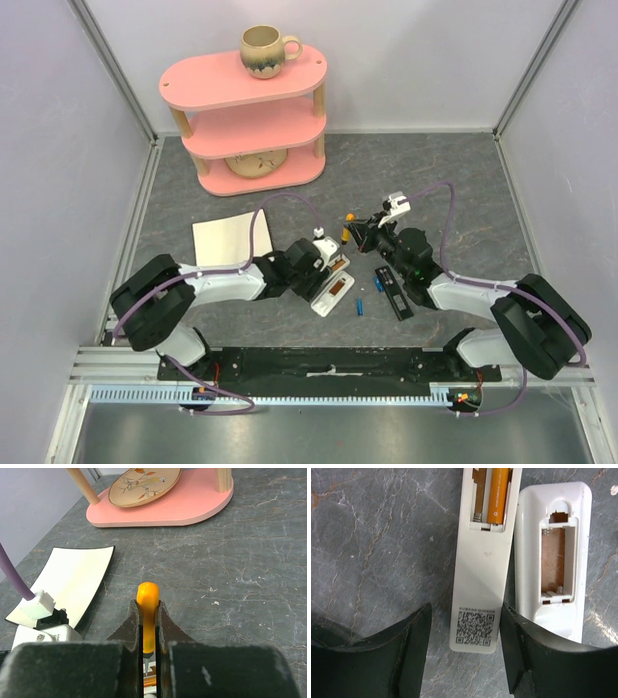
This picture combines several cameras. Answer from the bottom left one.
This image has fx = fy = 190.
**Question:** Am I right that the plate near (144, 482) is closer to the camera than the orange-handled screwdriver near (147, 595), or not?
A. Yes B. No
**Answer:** B.

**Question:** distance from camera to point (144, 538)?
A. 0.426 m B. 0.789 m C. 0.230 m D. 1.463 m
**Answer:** A.

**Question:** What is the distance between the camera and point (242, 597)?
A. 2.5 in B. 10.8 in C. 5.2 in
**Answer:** B.

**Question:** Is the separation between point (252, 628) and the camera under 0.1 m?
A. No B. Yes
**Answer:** A.

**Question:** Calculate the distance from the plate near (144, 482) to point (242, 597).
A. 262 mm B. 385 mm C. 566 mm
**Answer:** B.

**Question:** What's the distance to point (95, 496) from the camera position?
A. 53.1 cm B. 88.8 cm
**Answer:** A.

